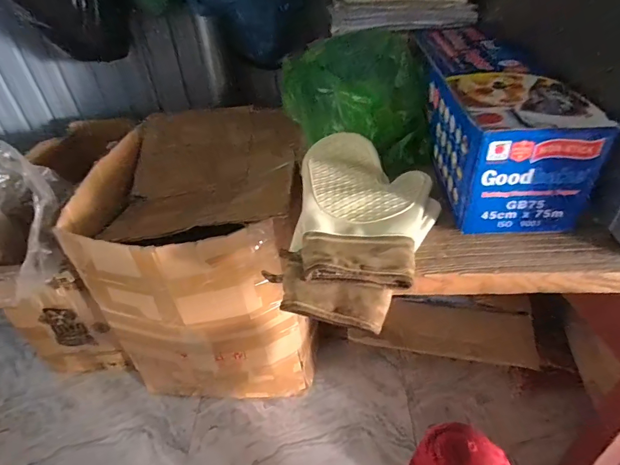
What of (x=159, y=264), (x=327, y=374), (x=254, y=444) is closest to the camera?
(x=159, y=264)

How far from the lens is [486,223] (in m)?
0.50

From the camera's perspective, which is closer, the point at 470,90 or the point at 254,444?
the point at 470,90

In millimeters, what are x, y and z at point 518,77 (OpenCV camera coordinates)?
(296, -219, 552)

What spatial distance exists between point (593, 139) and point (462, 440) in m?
0.38

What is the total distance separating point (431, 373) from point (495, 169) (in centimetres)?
69.5

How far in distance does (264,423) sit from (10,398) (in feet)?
2.31

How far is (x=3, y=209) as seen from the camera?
32.30 inches

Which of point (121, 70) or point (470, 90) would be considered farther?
point (121, 70)

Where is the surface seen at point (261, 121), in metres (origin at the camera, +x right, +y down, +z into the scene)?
(-0.126, -0.291, 1.021)

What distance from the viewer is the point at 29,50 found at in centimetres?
113.5

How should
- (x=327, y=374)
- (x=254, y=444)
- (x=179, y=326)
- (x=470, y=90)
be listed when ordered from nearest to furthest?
(x=470, y=90) < (x=179, y=326) < (x=254, y=444) < (x=327, y=374)

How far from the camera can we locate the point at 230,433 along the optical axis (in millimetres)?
927

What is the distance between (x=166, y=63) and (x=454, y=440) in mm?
1169

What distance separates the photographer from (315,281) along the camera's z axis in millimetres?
464

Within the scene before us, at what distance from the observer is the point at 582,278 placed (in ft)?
1.51

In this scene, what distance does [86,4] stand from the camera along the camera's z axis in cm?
91.2

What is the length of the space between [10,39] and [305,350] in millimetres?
1221

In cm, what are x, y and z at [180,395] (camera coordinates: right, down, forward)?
(-33.0, 41.6, 99.4)

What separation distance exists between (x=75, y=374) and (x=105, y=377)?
10.8 cm

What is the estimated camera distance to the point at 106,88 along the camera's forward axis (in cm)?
121.5

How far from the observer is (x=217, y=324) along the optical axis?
734mm

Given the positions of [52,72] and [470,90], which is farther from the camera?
[52,72]
